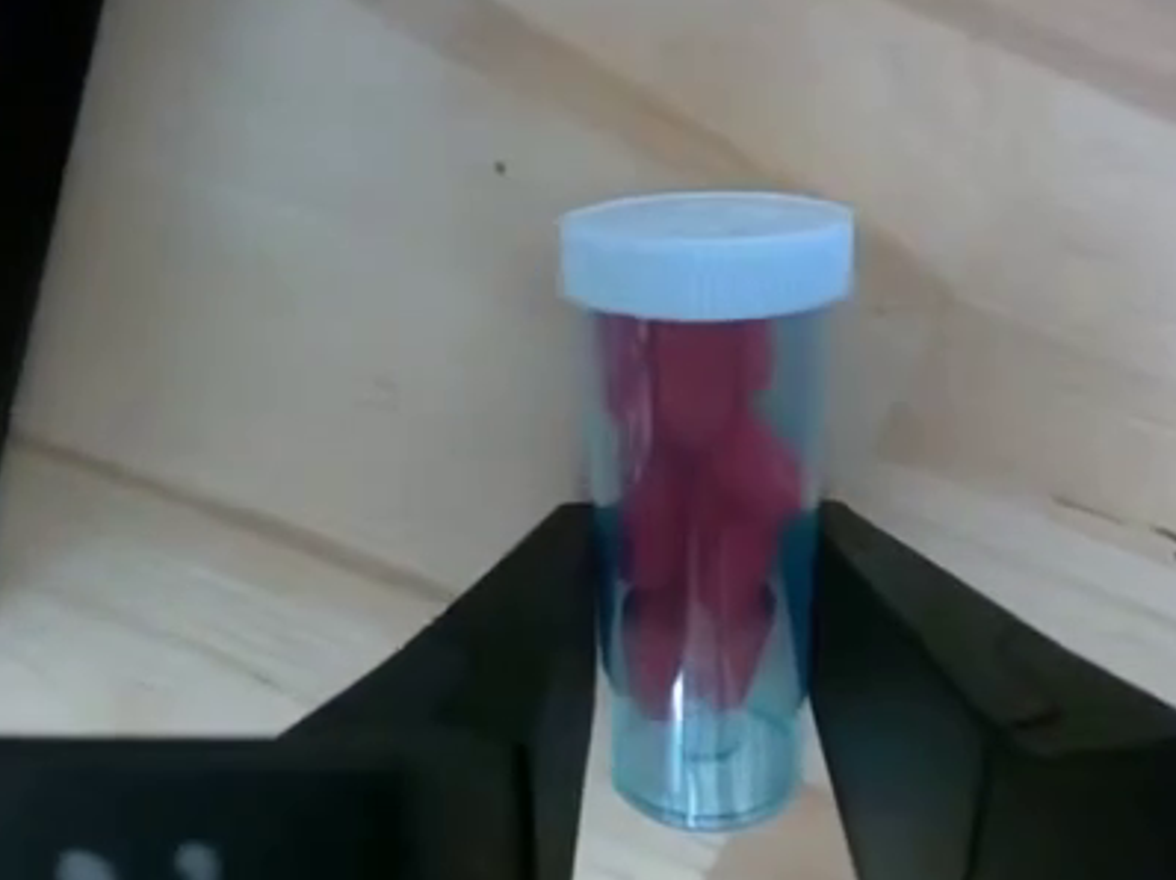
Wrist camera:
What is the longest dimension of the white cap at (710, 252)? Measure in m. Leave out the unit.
0.027
